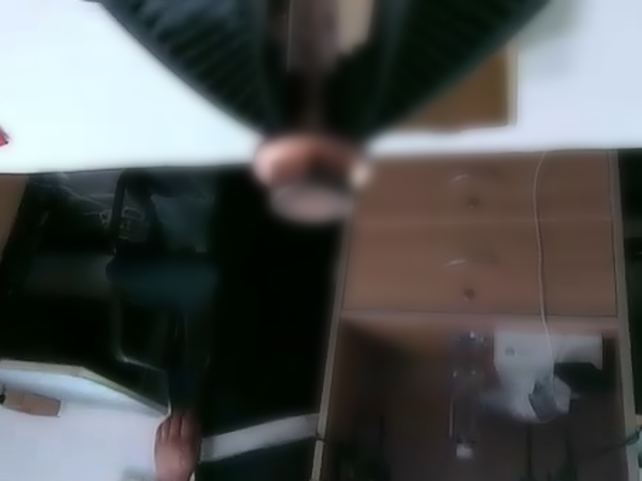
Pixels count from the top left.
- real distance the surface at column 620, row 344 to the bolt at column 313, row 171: 101.7 cm
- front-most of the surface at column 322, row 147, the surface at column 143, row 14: The surface at column 143, row 14
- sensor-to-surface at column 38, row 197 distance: 222.8 cm
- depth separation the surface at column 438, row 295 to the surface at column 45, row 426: 123.1 cm
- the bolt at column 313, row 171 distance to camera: 11.7 cm
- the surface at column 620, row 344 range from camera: 100.8 cm
